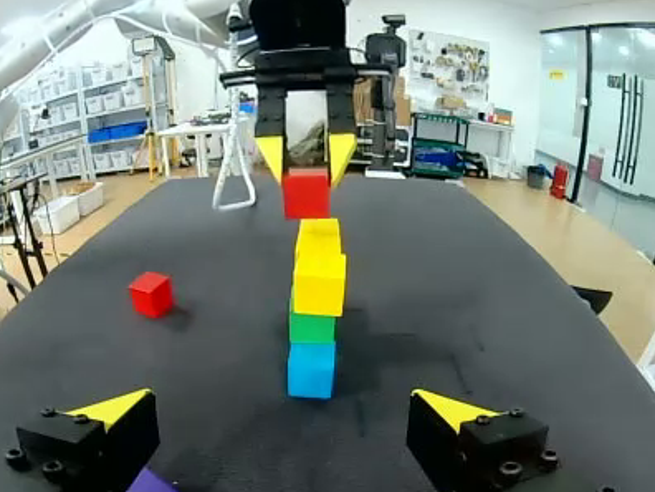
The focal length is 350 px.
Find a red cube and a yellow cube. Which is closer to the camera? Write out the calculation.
Red cube: pixel (149, 292), depth ≈ 29.8 cm
Yellow cube: pixel (320, 277), depth ≈ 20.3 cm
Comparison: 20.3 < 29.8
Answer: yellow cube
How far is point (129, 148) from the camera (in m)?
4.13
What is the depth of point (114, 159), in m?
4.19
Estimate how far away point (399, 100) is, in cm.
339.5
